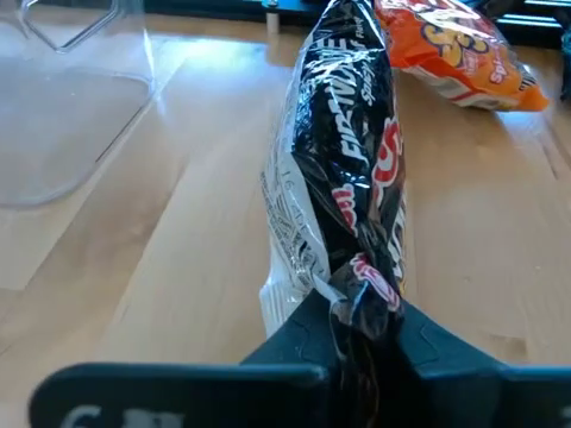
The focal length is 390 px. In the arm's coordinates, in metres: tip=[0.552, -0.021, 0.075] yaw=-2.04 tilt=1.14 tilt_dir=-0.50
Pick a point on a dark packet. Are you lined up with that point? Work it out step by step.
Dark packet: pixel (346, 156)
Going straight down, the gripper lands at: (343, 285)
Error right in the image ~ -0.002 m
Error up in the image ~ 0.015 m
Image right, in the arm's axes = (cos(yaw), sin(yaw)) = (cos(-2.04), sin(-2.04)) = (-0.452, -0.892)
Image up, in the arm's axes = (-sin(yaw), cos(yaw)) = (0.892, -0.452)
Move = error right * image right + error up * image up = -0.002 * (-0.452, -0.892) + 0.015 * (0.892, -0.452) = (0.014, -0.005) m
Target = tip + move = (0.552, -0.021) + (0.014, -0.005) = (0.566, -0.026) m
Length of the move = sqrt(0.014**2 + (-0.005)**2) = 0.015 m
Lined up (within 0.02 m)? 0.015 < 0.02, so yes
